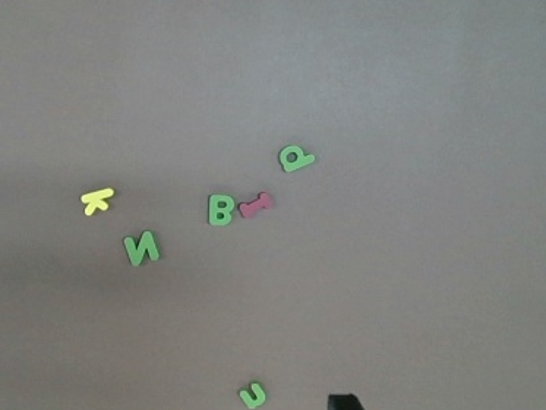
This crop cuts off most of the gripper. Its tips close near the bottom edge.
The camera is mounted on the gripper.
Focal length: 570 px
What lateral offset do the fingertips have to make up to be aligned with the small green letter located at (x=220, y=202)? I need it in cm.
Answer:
Right 3.6 centimeters
Relative to the claw's center line in the wrist camera, how far up or down is the small green letter located at (x=220, y=202)? I need it in cm.
Answer:
Up 0.7 centimeters
What advance is still needed to bring the fingertips level with the small green letter located at (x=220, y=202)? I need it in cm.
Answer:
Approximately 42.0 centimeters
